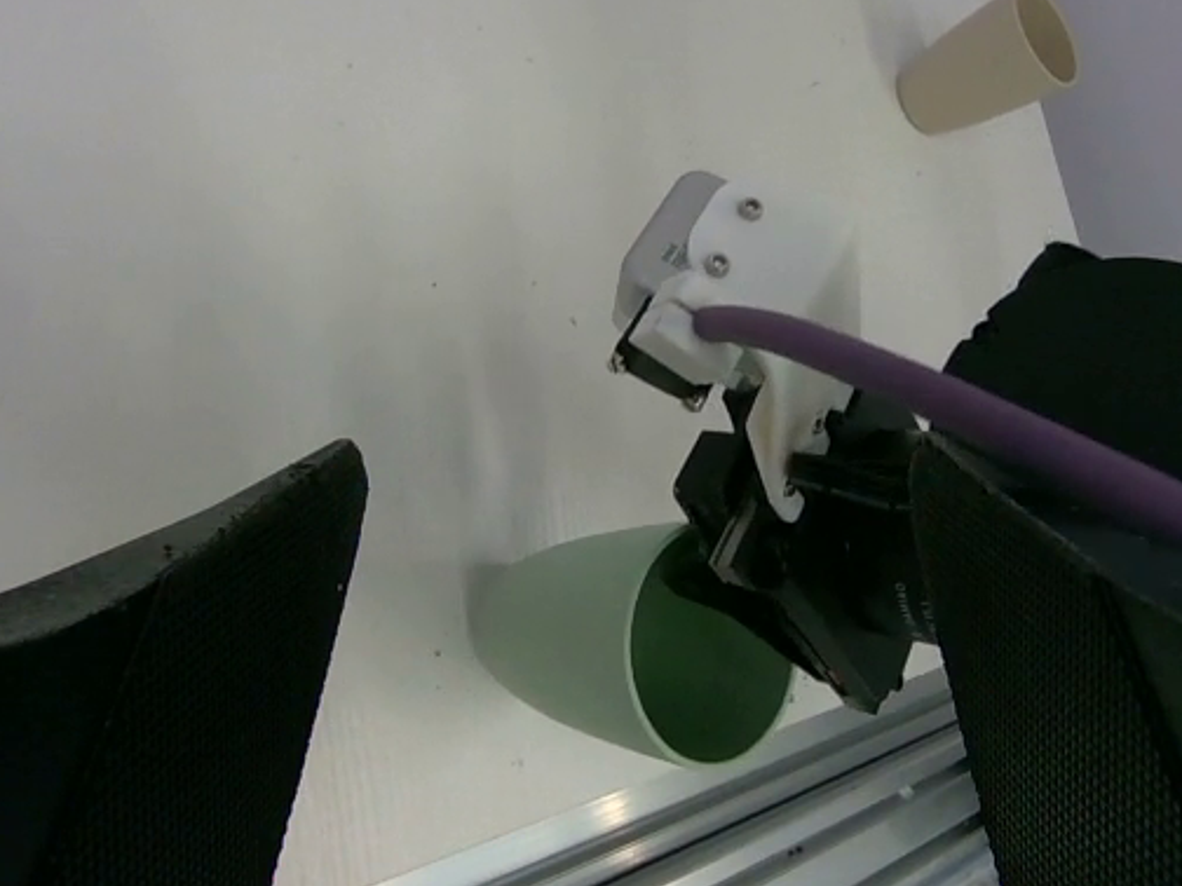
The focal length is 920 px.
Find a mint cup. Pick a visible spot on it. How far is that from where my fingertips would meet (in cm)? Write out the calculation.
Where the fingertips would meet: at (626, 456), depth ≈ 14.9 cm
Mint cup: at (585, 631), depth ≈ 28.7 cm
Forward = object depth − fingertip depth = 28.7 − 14.9 = 13.8 cm
Right of the fingertips ≈ -1.5 cm
Down from the fingertips ≈ 7.2 cm
Total distance = √(forward² + right² + down²) = √(13.8² + (-1.5)² + 7.2²) = 15.6 cm
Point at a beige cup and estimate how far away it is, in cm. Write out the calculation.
Position in the image: (1007, 55)
Edges: (964, 22), (1005, 112)
Size in the image = √((1005 − 964)² + (112 − 22)²) = 99 px
Physical size ≈ 6.8 cm
Depth = focal length × physical size ÷ size in the image = 920 × 6.8 ÷ 99 = 63.2 cm
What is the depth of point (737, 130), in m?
0.550
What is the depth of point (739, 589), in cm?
29.7
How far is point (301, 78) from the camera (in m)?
0.382
